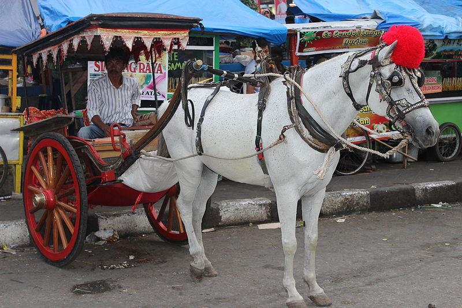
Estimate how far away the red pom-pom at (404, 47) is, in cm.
362.7
